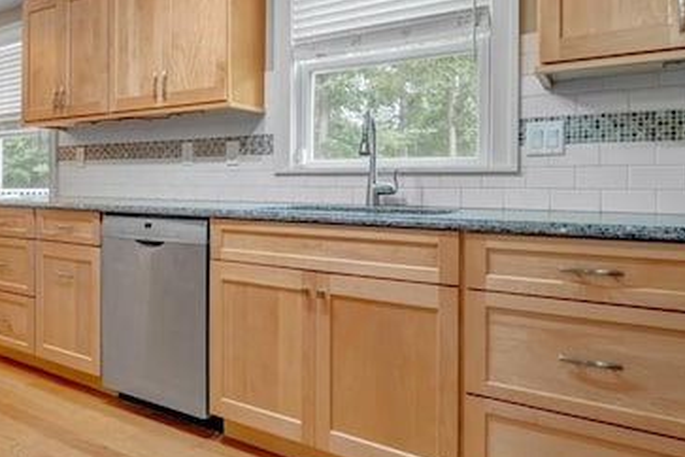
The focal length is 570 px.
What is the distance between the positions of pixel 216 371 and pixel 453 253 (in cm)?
106

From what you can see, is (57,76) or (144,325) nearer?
(144,325)

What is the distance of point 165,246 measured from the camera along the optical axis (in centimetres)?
231

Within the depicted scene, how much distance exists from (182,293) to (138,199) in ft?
3.78

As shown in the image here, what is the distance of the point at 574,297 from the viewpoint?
1622 millimetres

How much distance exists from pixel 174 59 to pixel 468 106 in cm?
136

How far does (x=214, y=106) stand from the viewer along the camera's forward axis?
8.26 ft

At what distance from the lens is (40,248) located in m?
2.74

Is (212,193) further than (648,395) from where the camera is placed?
Yes

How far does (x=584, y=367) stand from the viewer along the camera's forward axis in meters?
1.64

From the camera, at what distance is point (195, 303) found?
2.24 meters

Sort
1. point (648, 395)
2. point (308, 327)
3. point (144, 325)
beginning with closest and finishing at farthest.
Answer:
1. point (648, 395)
2. point (308, 327)
3. point (144, 325)

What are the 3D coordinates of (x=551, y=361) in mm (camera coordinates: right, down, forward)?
(549, 353, 1667)

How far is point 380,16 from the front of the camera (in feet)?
7.98

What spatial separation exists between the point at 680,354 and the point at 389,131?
135cm

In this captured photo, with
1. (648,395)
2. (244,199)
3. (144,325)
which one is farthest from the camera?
(244,199)

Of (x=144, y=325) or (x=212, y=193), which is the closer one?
(x=144, y=325)

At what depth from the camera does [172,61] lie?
2.59 meters

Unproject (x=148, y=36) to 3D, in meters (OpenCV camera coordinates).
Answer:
(-0.97, -0.95, 2.65)

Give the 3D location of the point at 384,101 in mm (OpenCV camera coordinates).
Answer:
(171, -565, 2517)

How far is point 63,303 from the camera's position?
8.74ft

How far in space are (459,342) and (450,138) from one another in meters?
0.94

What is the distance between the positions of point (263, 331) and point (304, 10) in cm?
148
